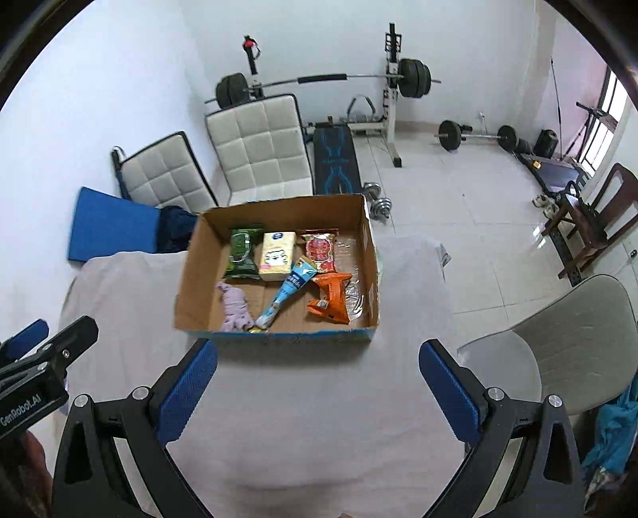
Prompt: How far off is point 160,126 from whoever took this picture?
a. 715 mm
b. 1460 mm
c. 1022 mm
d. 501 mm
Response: c.

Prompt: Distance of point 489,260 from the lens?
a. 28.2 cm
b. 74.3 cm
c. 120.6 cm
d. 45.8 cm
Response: c.

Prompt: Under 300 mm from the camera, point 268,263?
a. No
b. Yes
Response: a.

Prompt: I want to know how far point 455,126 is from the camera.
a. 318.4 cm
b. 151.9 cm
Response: b.

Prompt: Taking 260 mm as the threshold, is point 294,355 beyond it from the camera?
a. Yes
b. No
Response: a.

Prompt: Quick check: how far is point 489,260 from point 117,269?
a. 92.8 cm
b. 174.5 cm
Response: b.

